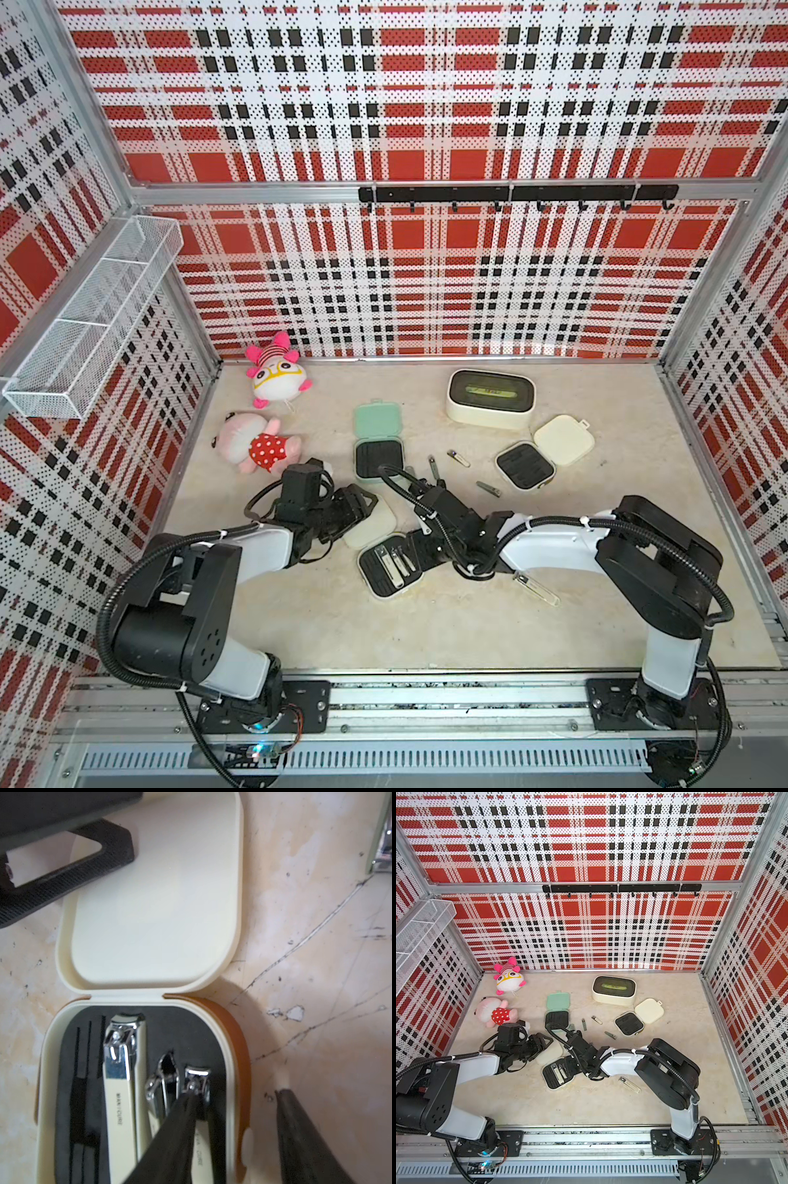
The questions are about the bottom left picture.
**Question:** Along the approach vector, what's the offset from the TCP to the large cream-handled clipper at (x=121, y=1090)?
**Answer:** 14 millimetres

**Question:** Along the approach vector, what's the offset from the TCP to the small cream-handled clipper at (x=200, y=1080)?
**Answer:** 11 millimetres

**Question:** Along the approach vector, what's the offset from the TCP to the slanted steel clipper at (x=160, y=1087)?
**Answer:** 11 millimetres

